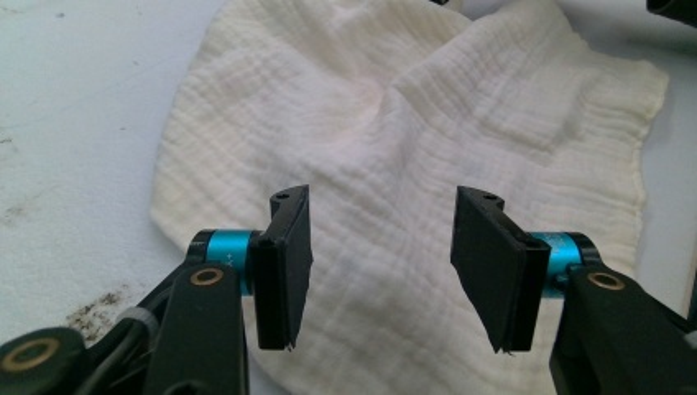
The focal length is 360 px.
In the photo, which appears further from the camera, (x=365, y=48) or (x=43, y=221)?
(x=365, y=48)

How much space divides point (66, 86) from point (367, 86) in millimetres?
184

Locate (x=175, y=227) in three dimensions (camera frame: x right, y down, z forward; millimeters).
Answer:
(-74, 13, 152)

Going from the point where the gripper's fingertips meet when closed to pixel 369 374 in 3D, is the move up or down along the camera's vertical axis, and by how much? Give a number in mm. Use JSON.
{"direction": "down", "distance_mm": 54}

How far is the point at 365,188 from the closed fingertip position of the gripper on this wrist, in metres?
0.025

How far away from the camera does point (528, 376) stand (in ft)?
0.408

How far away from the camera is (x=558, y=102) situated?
8.69 inches

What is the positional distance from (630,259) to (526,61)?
0.471 feet

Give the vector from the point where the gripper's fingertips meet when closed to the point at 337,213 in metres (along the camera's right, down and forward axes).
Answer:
(-0.014, -0.002, 0.022)

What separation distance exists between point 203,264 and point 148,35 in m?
0.252

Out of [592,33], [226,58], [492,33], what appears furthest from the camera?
[592,33]

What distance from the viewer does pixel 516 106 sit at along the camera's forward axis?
0.216 meters

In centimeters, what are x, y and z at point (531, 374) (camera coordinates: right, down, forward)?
(6.4, 6.2, 12.5)

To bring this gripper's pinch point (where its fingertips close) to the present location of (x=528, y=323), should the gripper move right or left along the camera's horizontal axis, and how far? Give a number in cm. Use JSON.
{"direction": "right", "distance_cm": 2.7}

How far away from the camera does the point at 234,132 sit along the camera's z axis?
185 mm

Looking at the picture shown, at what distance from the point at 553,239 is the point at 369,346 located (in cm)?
7.6

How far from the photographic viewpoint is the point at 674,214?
17.1 cm

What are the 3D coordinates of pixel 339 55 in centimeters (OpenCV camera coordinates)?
(-0.6, -8.9, 22.2)

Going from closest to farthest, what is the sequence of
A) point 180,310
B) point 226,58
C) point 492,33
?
1. point 180,310
2. point 226,58
3. point 492,33

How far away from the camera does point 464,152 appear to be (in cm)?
19.0

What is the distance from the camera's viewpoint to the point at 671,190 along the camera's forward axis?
18.1 cm

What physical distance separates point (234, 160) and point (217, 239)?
102 millimetres

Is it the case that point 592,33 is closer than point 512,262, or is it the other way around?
point 512,262

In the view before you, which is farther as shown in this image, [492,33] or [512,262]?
[492,33]

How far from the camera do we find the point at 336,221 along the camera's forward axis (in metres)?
0.135

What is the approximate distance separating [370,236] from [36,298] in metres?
0.130

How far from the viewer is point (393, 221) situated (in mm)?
144
